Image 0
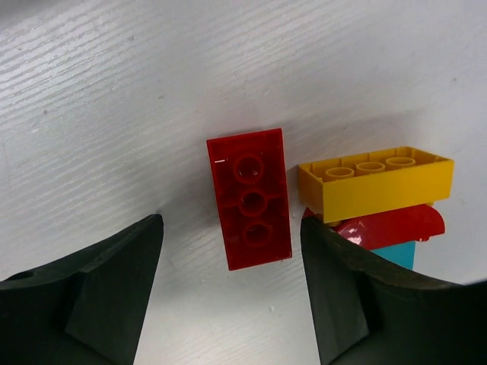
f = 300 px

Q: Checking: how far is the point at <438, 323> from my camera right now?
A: roughly 4.9 centimeters
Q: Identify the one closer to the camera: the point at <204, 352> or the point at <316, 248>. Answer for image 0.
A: the point at <316, 248>
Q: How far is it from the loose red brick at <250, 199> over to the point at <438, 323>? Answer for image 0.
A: roughly 9.2 centimeters
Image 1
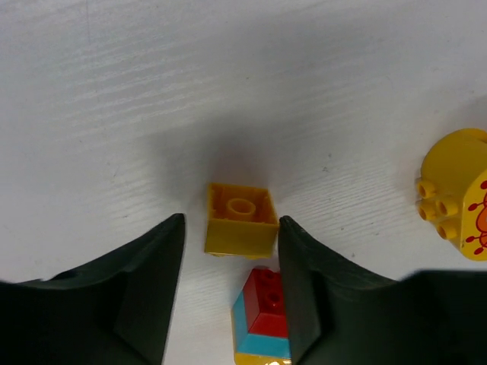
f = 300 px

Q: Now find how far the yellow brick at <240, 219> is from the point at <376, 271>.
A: roughly 11.7 centimeters
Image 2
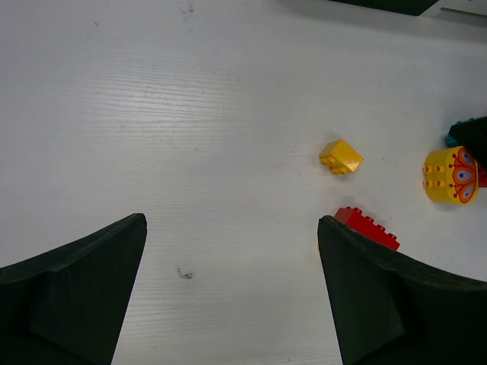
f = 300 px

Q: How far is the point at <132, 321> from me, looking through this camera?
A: roughly 29.6 centimeters
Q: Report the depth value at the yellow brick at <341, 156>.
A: roughly 29.4 centimeters
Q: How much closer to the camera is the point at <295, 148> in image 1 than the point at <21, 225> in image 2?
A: 13.8 centimeters
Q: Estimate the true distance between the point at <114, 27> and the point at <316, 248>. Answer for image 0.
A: roughly 11.8 centimeters
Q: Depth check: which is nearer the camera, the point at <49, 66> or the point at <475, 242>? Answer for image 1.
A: the point at <49, 66>
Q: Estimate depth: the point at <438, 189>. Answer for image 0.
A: roughly 13.3 centimeters
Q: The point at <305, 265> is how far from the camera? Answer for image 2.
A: roughly 32.1 centimeters
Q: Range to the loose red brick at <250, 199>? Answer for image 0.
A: roughly 13.5 centimeters
